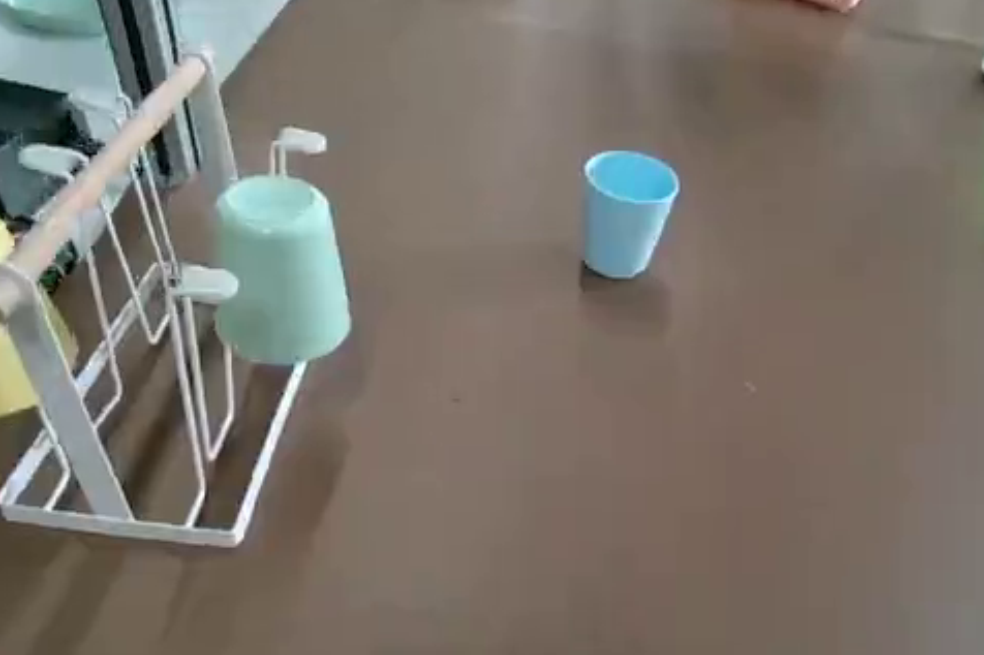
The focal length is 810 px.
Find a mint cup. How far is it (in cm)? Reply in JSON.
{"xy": [284, 267], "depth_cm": 41.3}
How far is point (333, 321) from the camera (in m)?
0.458
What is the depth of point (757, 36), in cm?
110.2
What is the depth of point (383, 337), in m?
0.590
